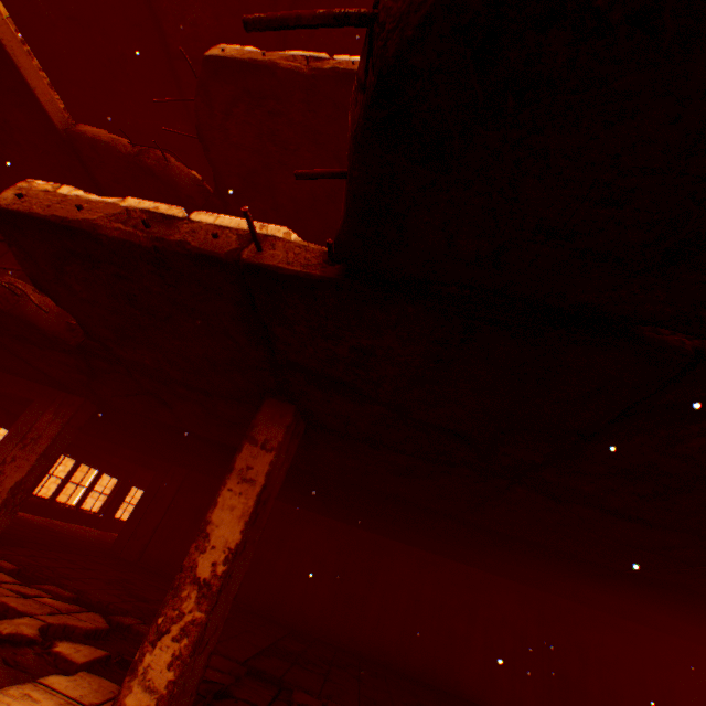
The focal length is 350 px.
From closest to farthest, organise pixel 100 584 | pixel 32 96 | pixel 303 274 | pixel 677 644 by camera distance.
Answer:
pixel 303 274, pixel 32 96, pixel 100 584, pixel 677 644

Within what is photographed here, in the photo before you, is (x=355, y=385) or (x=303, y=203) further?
(x=303, y=203)

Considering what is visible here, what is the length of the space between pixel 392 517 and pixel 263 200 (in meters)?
6.53

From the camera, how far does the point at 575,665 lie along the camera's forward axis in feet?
27.6

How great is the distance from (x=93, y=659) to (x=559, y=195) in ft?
17.2

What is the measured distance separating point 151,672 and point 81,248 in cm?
319

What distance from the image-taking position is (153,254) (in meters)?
2.45

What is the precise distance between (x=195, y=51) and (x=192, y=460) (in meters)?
9.15

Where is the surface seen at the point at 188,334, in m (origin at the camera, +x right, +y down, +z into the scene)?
(-1.57, -0.17, 3.36)

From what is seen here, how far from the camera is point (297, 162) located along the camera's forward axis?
4.88 m

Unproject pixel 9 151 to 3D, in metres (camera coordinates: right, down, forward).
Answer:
(-6.16, -3.61, 6.33)

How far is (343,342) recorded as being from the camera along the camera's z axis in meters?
2.49

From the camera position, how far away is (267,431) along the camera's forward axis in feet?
11.9

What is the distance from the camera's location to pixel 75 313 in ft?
12.2

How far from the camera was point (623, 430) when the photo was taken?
2.45 m

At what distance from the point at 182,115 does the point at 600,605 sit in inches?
589

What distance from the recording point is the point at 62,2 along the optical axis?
6.88m

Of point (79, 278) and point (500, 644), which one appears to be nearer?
point (79, 278)

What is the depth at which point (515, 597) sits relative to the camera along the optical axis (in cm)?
916

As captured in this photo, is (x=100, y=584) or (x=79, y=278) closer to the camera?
(x=79, y=278)

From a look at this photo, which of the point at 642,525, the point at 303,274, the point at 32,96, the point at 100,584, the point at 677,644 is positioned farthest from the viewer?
the point at 677,644

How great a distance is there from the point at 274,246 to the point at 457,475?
11.1 ft

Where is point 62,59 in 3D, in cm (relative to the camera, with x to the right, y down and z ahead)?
(-643, -650, 780)
